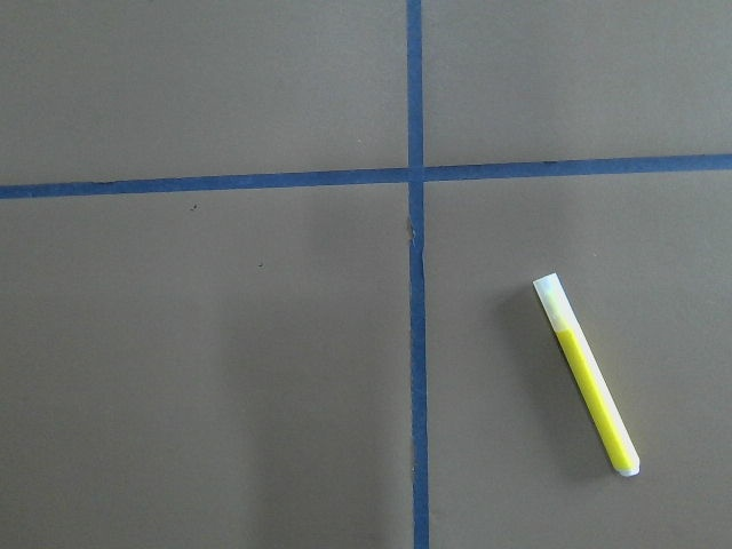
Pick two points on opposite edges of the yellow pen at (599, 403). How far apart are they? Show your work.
Real span ≈ 13.4 cm
Edges: (543, 277), (631, 475)
Span in pixels = √((631 - 543)² + (475 - 277)²) = 217 px
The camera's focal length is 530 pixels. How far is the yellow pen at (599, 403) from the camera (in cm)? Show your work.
Distance = focal length · real span / span in pixels = 530 · 13.4 / 217 = 32.7 cm
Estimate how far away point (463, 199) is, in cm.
35.7
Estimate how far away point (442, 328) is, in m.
0.35
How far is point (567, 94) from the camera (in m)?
0.35
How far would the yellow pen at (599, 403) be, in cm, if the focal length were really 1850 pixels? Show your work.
Distance = focal length · real span / span in pixels = 1850 · 13.4 / 217 = 114.2 cm
